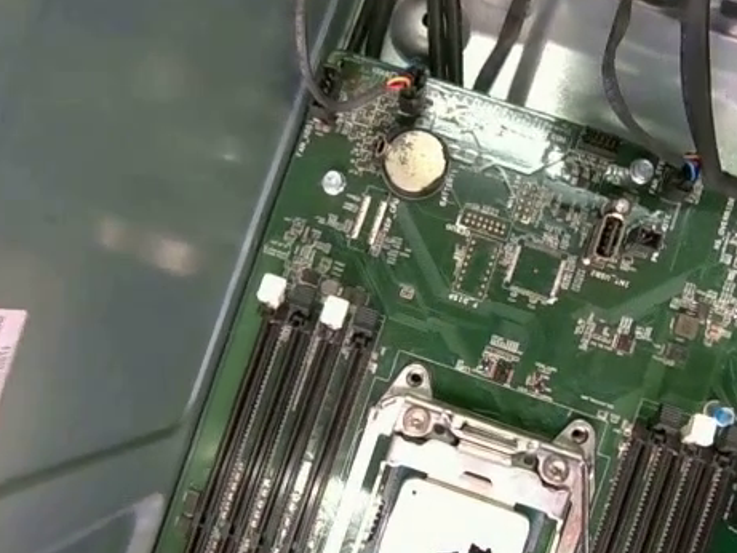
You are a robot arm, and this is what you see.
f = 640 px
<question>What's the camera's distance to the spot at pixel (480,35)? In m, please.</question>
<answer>It's 0.230 m away.</answer>
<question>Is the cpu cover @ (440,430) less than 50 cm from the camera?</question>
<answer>Yep.</answer>
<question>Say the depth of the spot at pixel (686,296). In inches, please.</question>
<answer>The camera is 7.8 in from the spot at pixel (686,296).</answer>
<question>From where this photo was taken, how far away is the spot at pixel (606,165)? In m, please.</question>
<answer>Its depth is about 0.204 m.</answer>
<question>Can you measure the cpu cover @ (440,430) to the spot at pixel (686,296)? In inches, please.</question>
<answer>Straight line: 3.6 in.</answer>
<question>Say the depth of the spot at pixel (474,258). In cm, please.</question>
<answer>Looks like 20.6 cm.</answer>
